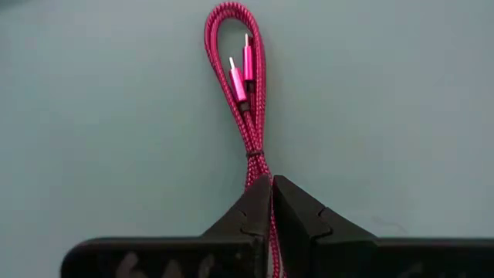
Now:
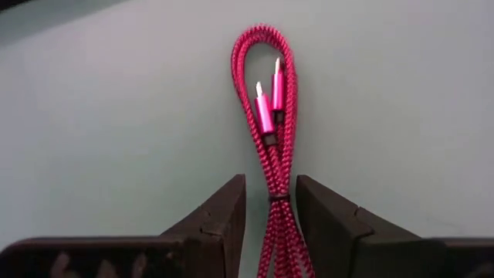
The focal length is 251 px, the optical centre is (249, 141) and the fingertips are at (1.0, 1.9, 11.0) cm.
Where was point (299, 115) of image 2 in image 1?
[266, 89]
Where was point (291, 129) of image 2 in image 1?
[261, 97]
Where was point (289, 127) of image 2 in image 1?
[259, 95]
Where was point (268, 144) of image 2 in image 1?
[243, 110]
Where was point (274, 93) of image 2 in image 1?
[245, 65]
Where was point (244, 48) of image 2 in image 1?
[216, 23]
